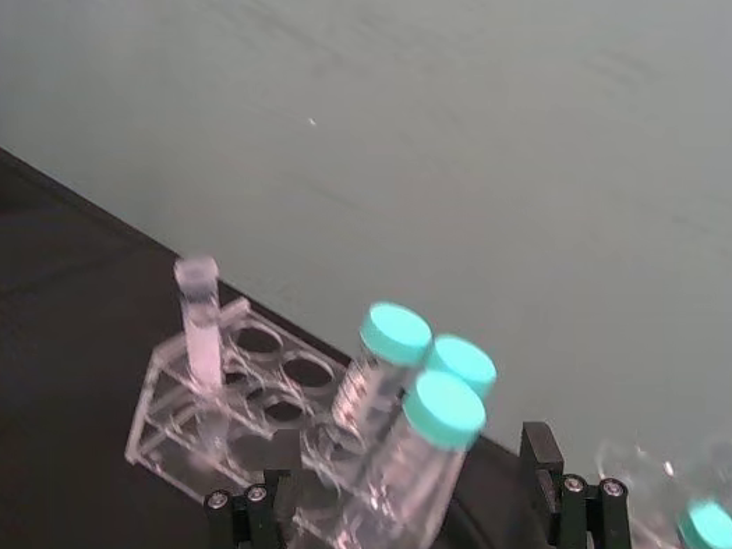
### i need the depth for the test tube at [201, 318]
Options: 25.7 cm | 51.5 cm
25.7 cm

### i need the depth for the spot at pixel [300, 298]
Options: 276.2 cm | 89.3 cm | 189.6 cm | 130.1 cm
89.3 cm

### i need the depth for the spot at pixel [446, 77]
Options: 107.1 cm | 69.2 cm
69.2 cm

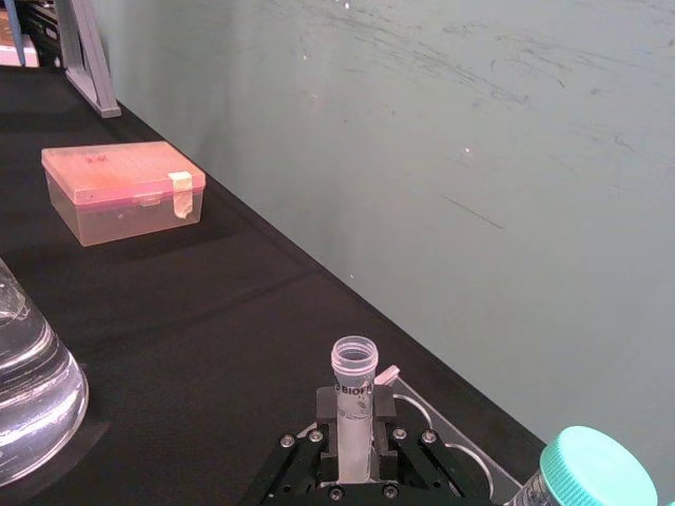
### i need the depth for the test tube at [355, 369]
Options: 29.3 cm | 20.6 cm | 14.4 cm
14.4 cm

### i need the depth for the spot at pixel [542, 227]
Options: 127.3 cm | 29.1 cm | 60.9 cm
60.9 cm

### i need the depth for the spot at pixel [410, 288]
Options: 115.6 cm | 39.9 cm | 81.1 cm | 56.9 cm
81.1 cm

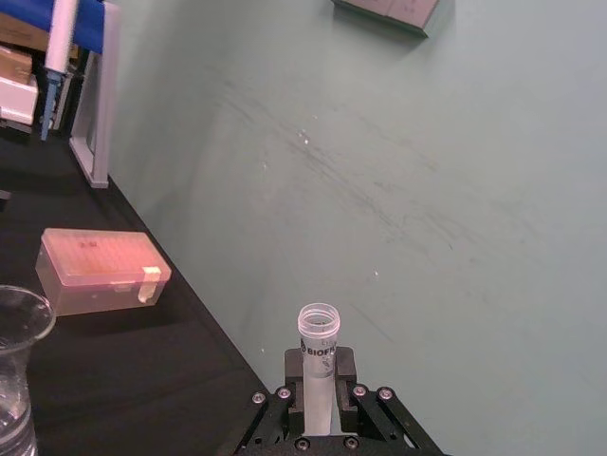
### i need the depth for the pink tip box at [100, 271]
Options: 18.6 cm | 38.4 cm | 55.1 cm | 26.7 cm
38.4 cm

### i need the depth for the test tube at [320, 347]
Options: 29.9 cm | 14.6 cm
14.6 cm

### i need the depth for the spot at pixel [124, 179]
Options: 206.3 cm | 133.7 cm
133.7 cm

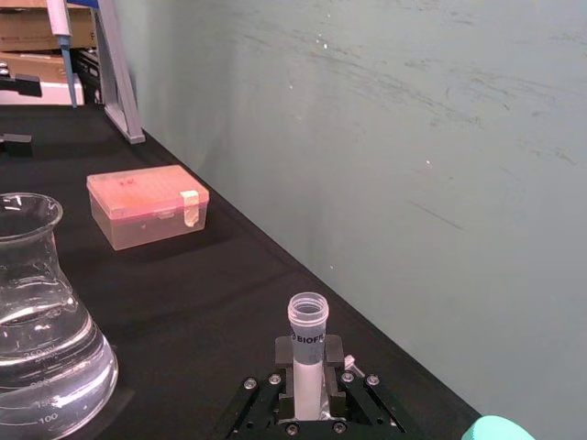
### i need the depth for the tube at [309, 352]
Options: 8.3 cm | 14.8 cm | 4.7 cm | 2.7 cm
14.8 cm

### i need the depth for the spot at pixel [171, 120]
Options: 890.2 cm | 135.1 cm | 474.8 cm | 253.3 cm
135.1 cm

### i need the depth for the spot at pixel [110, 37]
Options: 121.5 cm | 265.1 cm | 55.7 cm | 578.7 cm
55.7 cm

